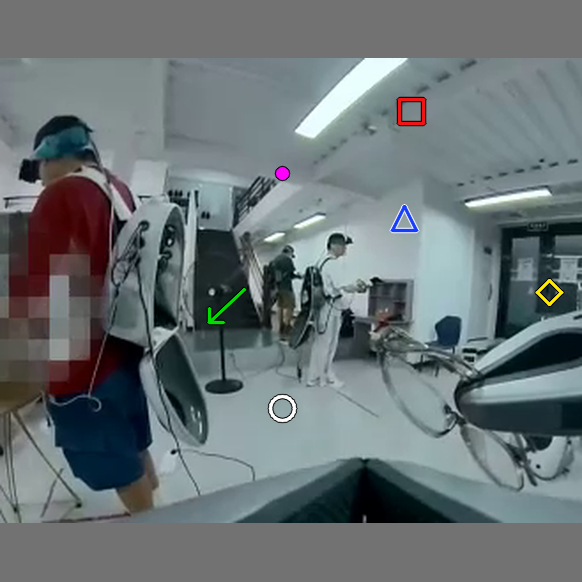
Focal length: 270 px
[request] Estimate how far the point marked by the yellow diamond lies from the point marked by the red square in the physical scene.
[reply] 13.1 ft
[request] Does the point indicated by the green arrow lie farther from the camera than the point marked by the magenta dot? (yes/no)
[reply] Yes
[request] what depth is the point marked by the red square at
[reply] 6.6 ft
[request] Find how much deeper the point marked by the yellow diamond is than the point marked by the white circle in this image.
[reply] 3.2 ft
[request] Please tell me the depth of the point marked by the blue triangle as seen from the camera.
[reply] 11.9 ft
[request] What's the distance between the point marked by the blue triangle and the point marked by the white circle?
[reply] 10.1 ft
